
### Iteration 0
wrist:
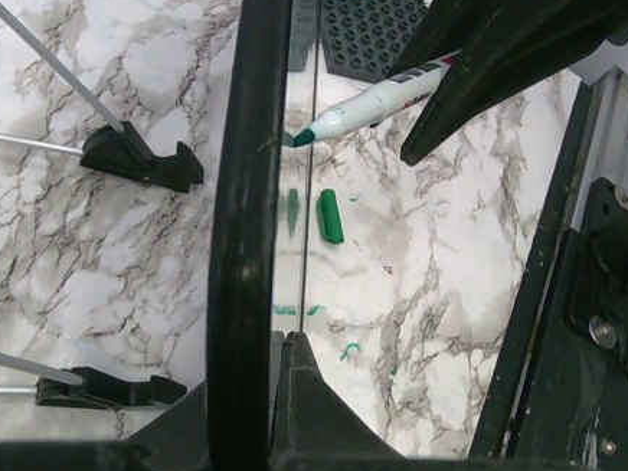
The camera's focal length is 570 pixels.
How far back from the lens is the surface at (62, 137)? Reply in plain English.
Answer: Roughly 35.3 centimeters.
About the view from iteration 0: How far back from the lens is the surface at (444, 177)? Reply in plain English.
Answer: Roughly 49.7 centimeters.

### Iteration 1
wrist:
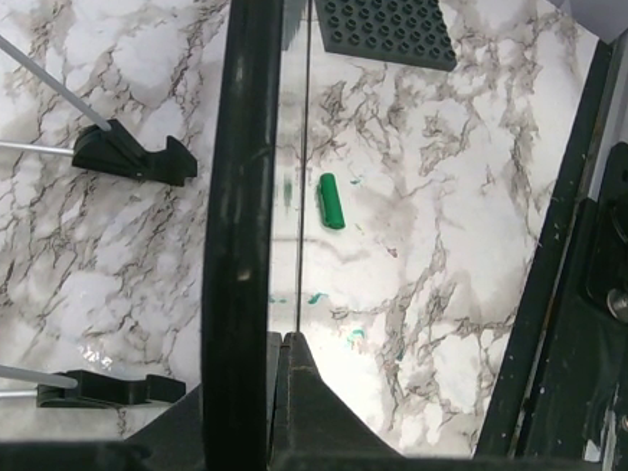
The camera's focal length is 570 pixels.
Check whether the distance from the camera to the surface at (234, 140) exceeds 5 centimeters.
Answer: Yes.

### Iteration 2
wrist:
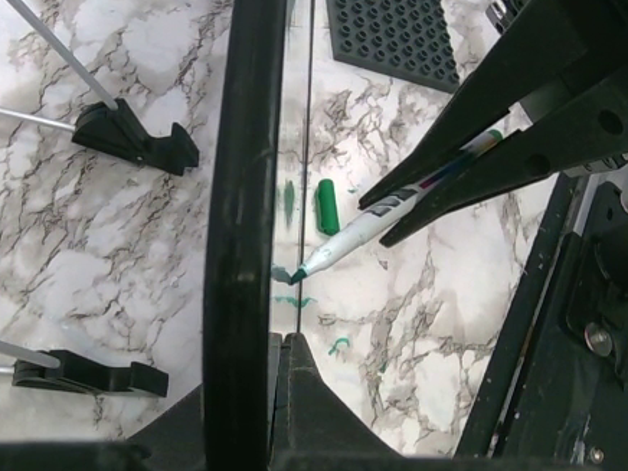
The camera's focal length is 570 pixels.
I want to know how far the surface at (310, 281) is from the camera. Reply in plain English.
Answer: It's 37.8 centimeters away.
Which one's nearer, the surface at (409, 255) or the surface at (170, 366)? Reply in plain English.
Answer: The closer one is the surface at (170, 366).

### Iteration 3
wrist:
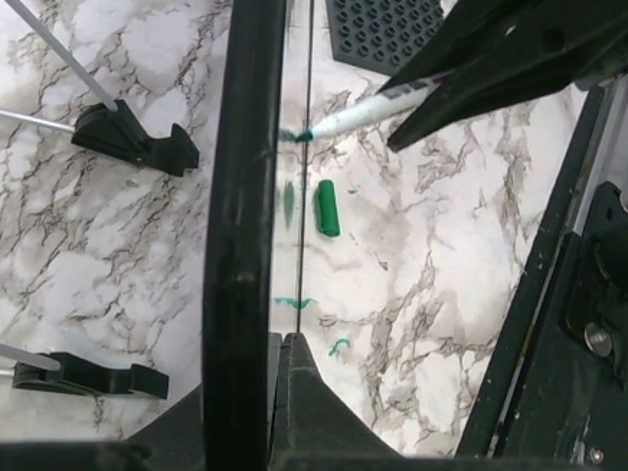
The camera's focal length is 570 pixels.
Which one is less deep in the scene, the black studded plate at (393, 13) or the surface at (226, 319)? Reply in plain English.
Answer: The surface at (226, 319), I think.
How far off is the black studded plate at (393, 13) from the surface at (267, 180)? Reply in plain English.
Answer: It's about 50.3 centimeters.
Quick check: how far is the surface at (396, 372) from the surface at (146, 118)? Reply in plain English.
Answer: Roughly 23.7 centimeters.
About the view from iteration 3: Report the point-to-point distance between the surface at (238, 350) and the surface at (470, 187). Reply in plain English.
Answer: About 44.9 centimeters.

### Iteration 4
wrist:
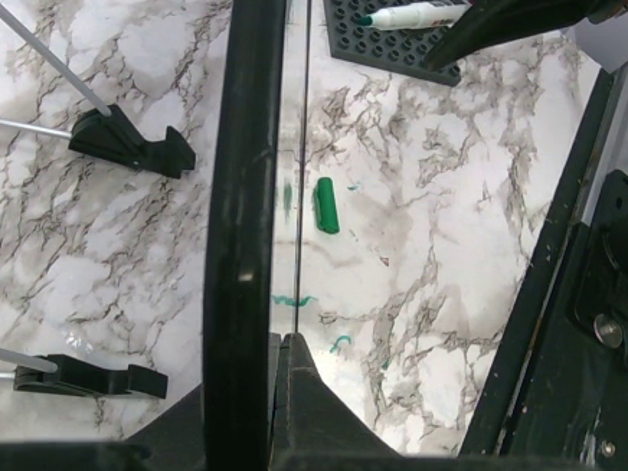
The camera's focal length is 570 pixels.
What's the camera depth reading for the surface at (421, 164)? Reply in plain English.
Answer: The camera is 47.1 centimeters from the surface at (421, 164).
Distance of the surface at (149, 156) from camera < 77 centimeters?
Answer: Yes.
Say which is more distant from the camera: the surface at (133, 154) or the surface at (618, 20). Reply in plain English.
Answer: The surface at (618, 20) lies farther out.
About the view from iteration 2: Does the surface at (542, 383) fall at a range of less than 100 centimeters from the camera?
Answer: Yes.

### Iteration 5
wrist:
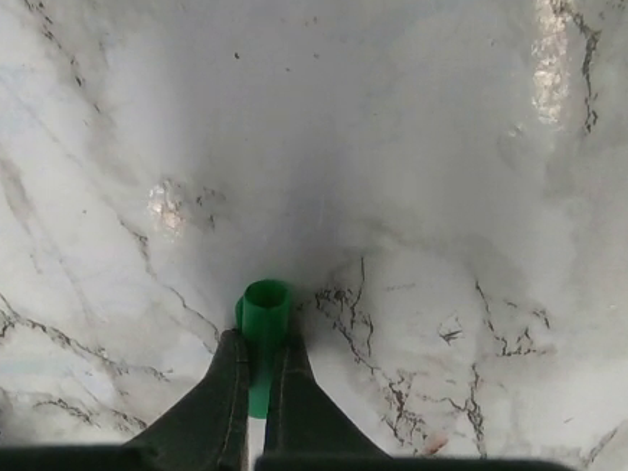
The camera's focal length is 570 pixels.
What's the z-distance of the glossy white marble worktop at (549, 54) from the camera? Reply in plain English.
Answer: I'd say 10.2 centimeters.
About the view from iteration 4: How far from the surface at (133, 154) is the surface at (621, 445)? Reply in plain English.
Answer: About 41.4 centimeters.
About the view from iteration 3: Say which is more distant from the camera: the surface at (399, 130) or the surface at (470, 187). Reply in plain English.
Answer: Farther: the surface at (470, 187)
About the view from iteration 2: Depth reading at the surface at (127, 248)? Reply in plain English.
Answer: Close to 32.9 centimeters.
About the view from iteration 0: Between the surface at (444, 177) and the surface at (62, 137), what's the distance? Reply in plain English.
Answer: Roughly 30.7 centimeters in a straight line.
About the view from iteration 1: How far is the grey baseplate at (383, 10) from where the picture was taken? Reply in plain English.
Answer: It's roughly 52.0 centimeters from the lens.
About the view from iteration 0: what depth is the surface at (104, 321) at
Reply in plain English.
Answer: About 31.1 centimeters.
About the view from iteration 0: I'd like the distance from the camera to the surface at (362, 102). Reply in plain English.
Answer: Estimated at 15.2 centimeters.
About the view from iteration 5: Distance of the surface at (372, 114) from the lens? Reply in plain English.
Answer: Close to 11.1 centimeters.
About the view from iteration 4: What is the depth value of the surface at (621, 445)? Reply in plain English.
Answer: The camera is 42.7 centimeters from the surface at (621, 445).
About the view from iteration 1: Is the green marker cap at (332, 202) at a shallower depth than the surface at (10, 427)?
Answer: No.
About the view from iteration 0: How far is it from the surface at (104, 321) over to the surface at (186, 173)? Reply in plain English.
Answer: It's about 10.6 centimeters.
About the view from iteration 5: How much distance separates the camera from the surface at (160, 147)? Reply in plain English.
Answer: Looks like 11.8 centimeters.
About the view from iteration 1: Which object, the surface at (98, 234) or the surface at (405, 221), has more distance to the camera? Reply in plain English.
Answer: The surface at (405, 221), by depth.
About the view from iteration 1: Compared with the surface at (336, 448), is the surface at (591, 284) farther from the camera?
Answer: Yes.
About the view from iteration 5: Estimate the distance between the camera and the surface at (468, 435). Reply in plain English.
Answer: Close to 16.6 centimeters.
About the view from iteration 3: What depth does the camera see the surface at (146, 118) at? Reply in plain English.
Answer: It's about 37.2 centimeters away.
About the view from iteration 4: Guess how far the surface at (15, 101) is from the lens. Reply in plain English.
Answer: The surface at (15, 101) sits about 34.5 centimeters away.
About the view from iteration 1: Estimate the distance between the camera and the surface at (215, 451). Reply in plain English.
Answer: The surface at (215, 451) sits about 7.3 centimeters away.
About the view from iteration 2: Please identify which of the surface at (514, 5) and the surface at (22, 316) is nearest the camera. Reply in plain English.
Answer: The surface at (514, 5).
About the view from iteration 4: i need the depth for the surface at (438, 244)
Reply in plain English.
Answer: That's 44.2 centimeters.
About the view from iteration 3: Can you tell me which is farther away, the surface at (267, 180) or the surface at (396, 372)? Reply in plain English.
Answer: It would be the surface at (396, 372).
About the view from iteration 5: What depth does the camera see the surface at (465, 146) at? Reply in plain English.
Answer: Depth: 11.3 centimeters.
